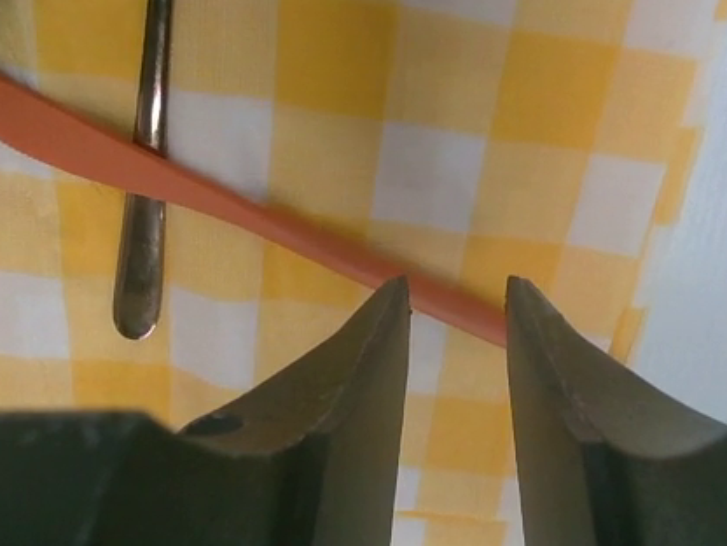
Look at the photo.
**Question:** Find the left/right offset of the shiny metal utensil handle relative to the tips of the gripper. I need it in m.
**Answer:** Left 0.078 m.

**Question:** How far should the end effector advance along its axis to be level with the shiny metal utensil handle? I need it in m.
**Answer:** 0.011 m.

